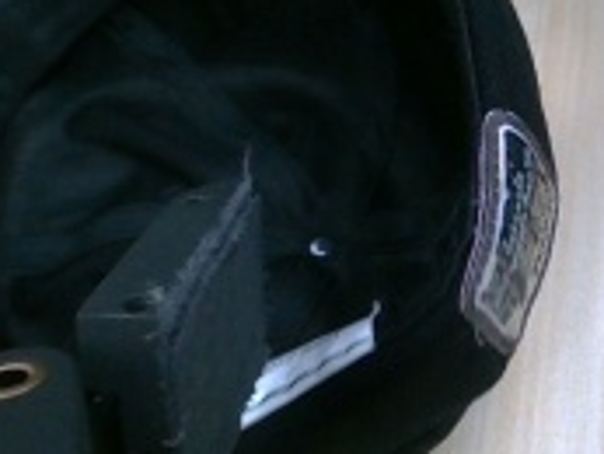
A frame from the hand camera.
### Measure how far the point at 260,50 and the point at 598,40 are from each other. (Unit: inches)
4.8 in

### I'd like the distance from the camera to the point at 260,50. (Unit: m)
0.244 m

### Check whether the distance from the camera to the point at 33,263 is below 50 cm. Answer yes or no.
yes

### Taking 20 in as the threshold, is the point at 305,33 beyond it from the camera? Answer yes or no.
no

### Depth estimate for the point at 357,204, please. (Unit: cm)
23.4 cm

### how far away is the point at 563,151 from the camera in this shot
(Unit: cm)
24.1 cm

